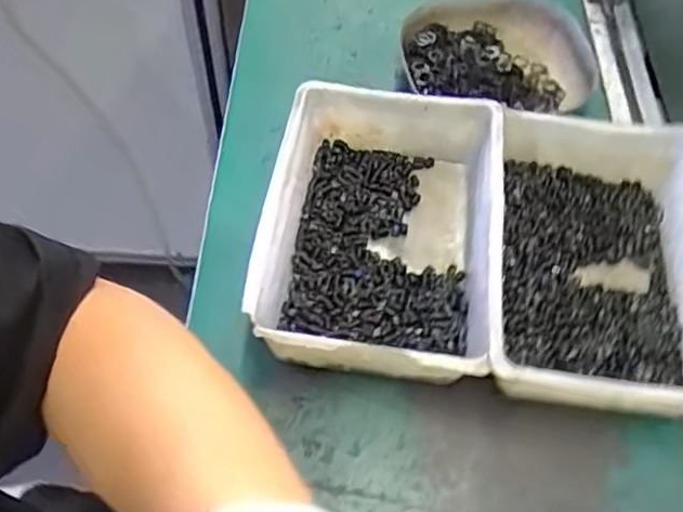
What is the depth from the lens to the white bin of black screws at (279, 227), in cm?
42.7
